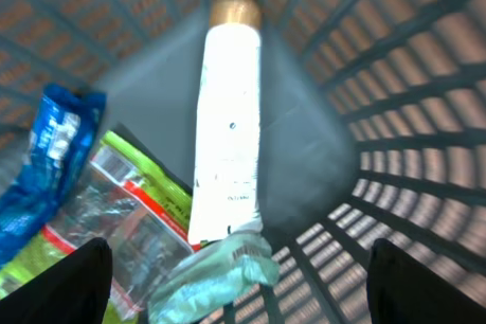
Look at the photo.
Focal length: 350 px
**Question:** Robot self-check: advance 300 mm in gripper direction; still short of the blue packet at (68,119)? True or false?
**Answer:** false

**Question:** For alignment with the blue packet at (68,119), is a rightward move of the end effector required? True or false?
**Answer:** false

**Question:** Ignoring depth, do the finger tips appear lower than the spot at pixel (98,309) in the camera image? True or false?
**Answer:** false

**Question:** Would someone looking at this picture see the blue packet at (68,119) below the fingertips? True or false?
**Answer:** false

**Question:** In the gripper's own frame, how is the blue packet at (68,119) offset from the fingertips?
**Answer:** left 147 mm, down 46 mm and forward 206 mm

